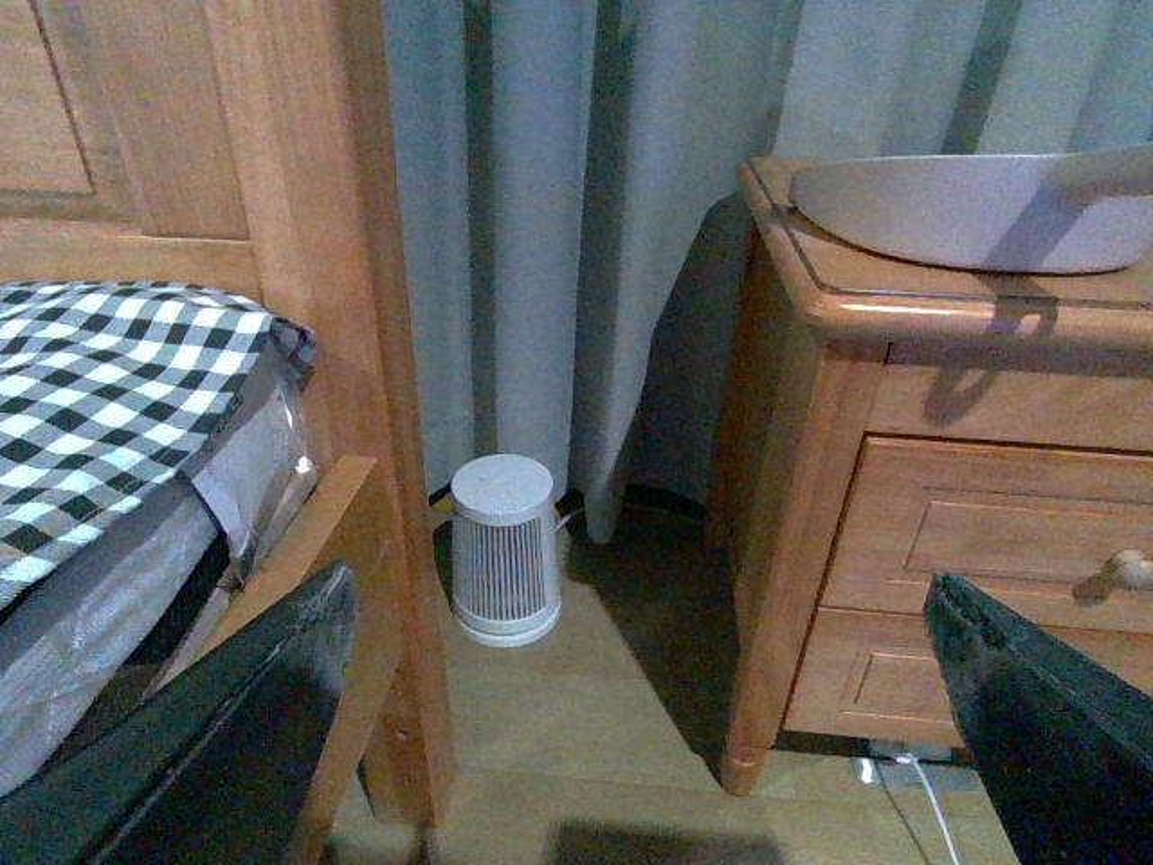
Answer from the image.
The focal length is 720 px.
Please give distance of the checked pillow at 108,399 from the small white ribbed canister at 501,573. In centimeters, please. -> approx. 56.3 cm
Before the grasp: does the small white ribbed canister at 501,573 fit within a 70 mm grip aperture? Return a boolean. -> false
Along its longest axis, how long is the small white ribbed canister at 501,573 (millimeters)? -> approx. 224 mm
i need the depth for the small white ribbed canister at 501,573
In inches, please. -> approx. 32.1 in
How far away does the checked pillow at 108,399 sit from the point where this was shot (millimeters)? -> approx. 289 mm
